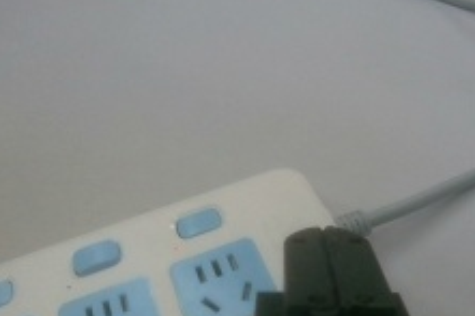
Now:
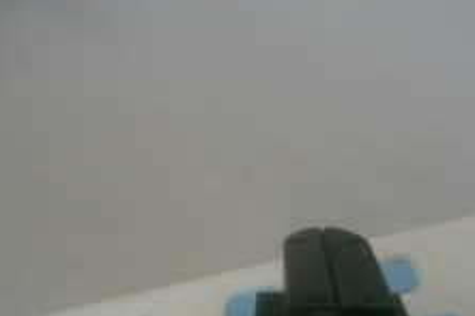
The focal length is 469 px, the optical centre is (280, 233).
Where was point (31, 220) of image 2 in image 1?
out of view
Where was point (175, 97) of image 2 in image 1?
[47, 130]
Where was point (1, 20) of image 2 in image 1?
out of view
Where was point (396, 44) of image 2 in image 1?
[231, 71]
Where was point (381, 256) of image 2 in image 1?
[196, 208]
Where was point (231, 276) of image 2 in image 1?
[78, 239]
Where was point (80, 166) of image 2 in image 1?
out of view
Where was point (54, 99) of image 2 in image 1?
out of view
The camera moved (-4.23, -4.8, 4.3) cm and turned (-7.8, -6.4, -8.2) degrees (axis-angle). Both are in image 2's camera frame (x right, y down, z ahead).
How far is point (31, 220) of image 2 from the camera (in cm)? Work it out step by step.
Match in image 1: out of view, so can't triangulate
Depth by eye: about 20.6 cm
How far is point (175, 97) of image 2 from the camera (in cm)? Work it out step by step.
Match in image 1: (47, 130)
Lens distortion: small
Corrected for the turn = (47, 130) rotated by (7.8, 6.4, 8.2) degrees = (122, 38)
Parallax in y = 38 - 97 = -59 px
Pixels from centre = 38 - 233 = -195 px
Depth = (focal length * move down - pixels from centre * move ahead) / parallax = (469 * (-4.8) - (-195) * 4.3) / (-59) = (-2251.2 - (-838.5)) / (-59) = -1412.7 / (-59) = 23.9 cm
